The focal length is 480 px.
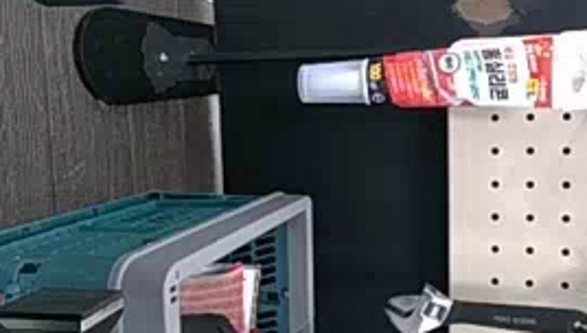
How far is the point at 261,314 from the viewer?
16.55 inches

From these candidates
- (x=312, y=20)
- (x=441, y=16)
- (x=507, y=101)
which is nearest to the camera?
(x=507, y=101)

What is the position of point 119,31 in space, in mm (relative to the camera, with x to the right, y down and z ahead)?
(-142, -112, 401)

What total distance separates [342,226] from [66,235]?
0.281m

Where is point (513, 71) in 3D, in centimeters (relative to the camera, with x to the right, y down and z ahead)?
(15.1, -6.5, 30.9)

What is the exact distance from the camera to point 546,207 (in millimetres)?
390

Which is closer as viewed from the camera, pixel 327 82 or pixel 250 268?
pixel 327 82

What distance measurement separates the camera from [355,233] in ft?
1.672

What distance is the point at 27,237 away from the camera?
31.1 cm

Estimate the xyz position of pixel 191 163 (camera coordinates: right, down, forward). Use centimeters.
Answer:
(-10.6, -0.4, 51.5)

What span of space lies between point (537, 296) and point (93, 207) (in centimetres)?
37.3

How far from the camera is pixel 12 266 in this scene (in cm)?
24.3

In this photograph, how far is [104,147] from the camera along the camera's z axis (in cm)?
39.3

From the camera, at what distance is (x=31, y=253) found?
26.8 centimetres

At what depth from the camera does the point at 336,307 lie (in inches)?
20.82

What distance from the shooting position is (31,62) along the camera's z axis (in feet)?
1.075

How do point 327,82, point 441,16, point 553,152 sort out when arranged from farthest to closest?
point 441,16 → point 553,152 → point 327,82

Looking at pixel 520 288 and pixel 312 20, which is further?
pixel 312 20

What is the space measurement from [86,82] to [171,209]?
118 millimetres

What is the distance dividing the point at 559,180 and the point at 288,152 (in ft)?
0.903

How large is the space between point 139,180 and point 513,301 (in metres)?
0.348

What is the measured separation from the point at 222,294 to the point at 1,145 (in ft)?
0.606

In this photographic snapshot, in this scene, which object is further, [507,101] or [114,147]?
[114,147]
